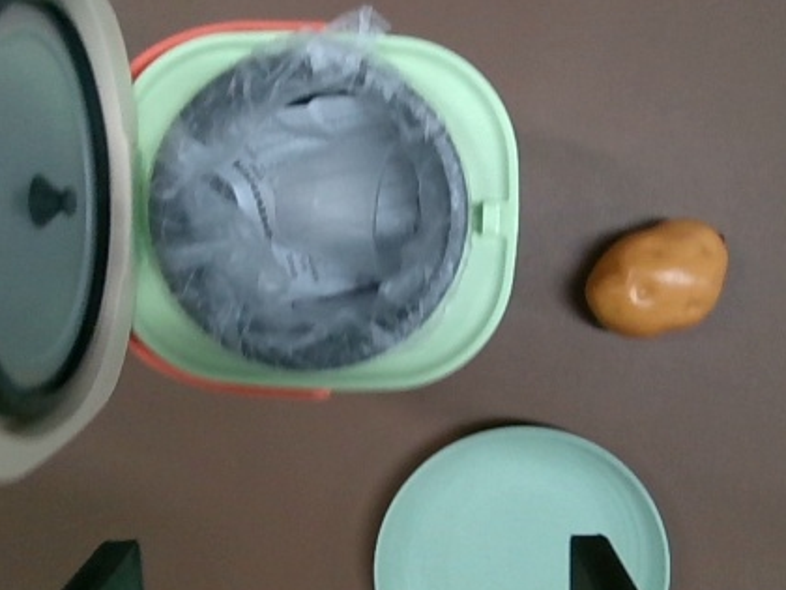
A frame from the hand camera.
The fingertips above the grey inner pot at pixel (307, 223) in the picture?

no

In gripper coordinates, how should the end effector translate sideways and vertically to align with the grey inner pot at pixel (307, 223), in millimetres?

left: 36 mm, then up: 58 mm

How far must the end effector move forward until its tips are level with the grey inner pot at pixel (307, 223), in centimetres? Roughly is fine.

17 cm

